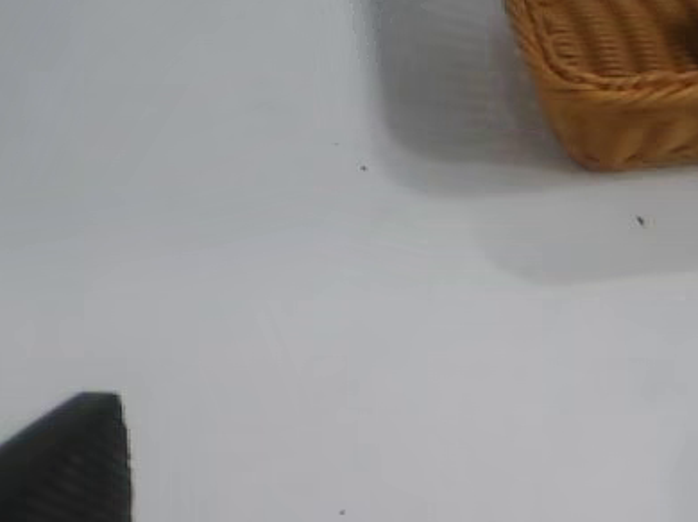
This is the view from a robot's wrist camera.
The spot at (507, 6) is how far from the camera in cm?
~39.4 centimetres.
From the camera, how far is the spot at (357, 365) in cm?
~37.7 centimetres.
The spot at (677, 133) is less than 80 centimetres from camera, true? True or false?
True.
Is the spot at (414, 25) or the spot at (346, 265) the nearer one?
The spot at (346, 265).
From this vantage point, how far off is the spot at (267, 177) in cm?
~44.2 centimetres.
